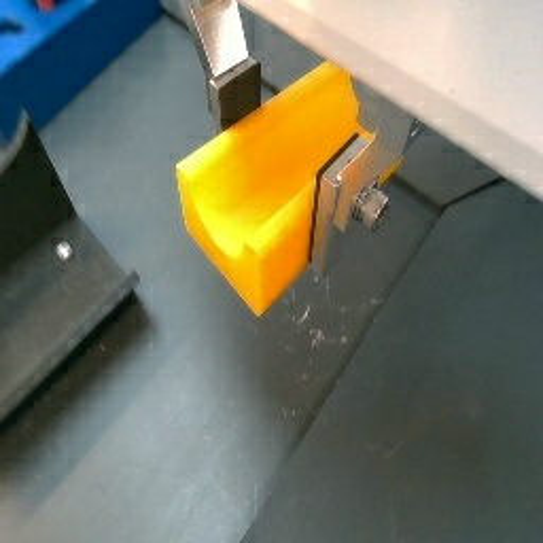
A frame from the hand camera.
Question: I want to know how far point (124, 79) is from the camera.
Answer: Approximately 359 mm

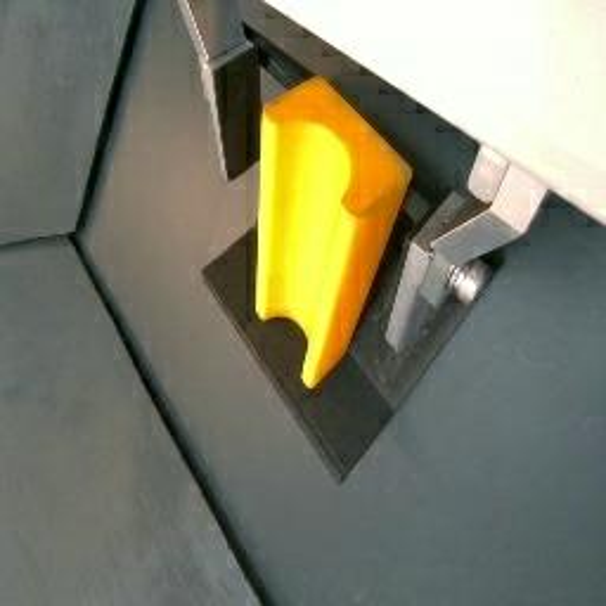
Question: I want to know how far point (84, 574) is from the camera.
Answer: Approximately 261 mm

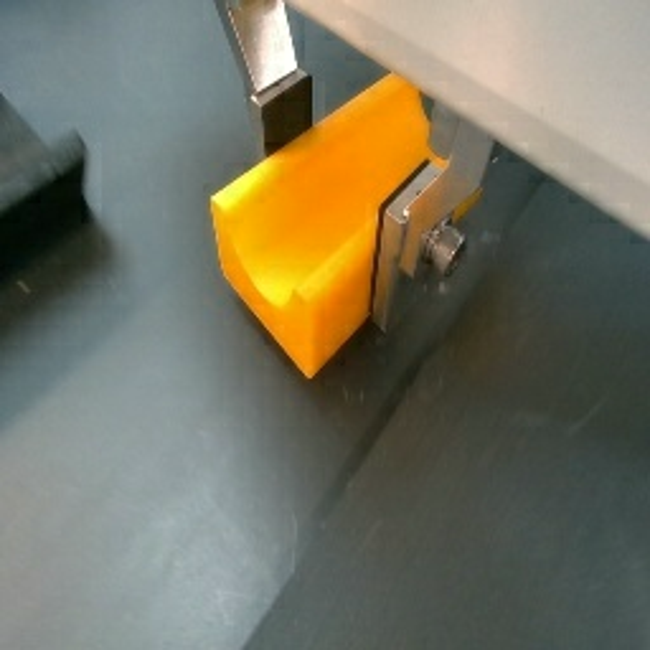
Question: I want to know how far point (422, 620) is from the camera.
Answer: Approximately 77 mm

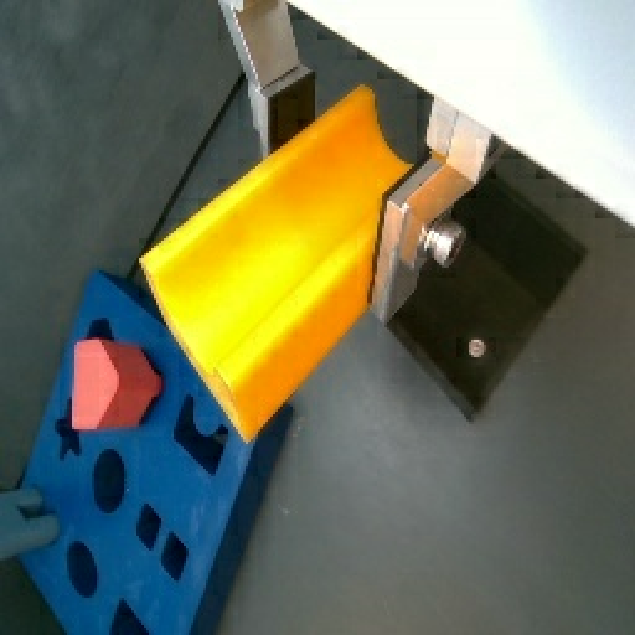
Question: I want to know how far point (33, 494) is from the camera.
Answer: Approximately 380 mm

